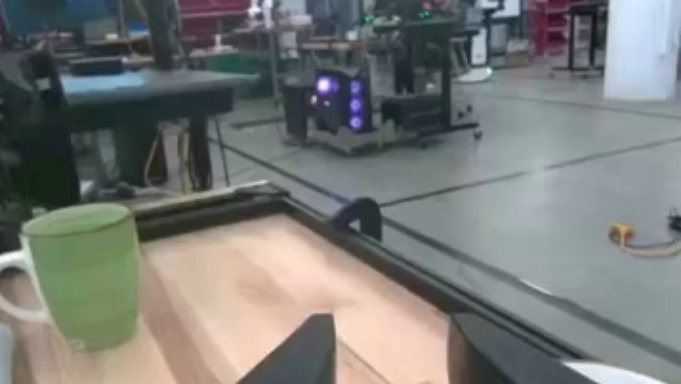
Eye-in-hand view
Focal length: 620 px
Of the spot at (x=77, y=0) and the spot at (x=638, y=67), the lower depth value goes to the spot at (x=77, y=0).
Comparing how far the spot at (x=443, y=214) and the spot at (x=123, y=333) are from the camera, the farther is the spot at (x=443, y=214).
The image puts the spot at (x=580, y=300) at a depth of 2.42 metres.
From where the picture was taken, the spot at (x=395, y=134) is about 5.04 metres away.
